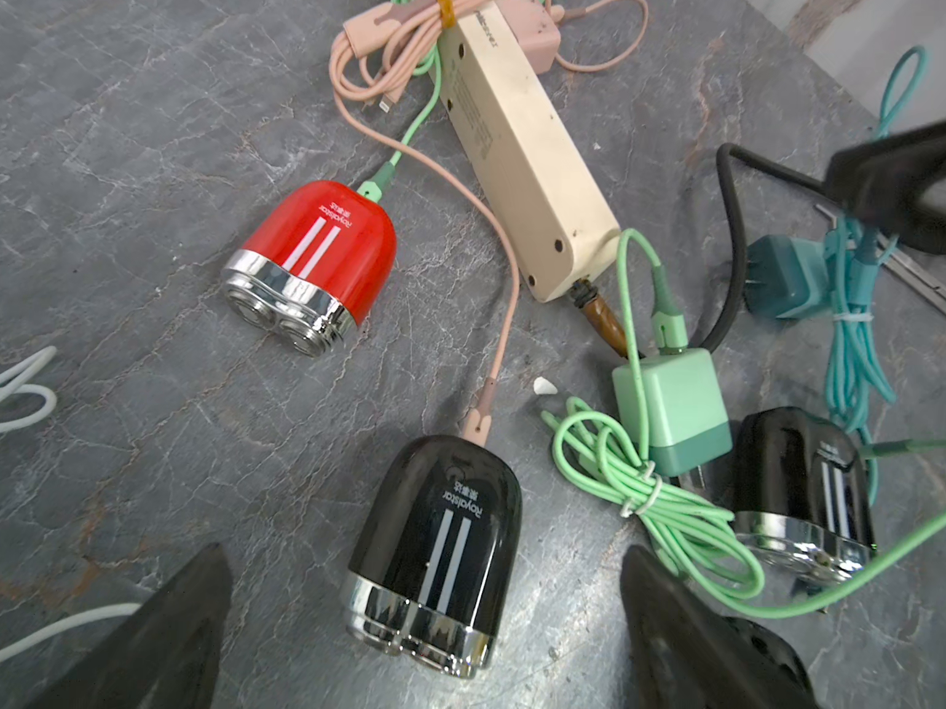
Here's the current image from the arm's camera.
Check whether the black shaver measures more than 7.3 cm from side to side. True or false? false
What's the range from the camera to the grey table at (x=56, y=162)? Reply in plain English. About 18.6 cm from the camera.
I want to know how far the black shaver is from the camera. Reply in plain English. 13.7 cm.
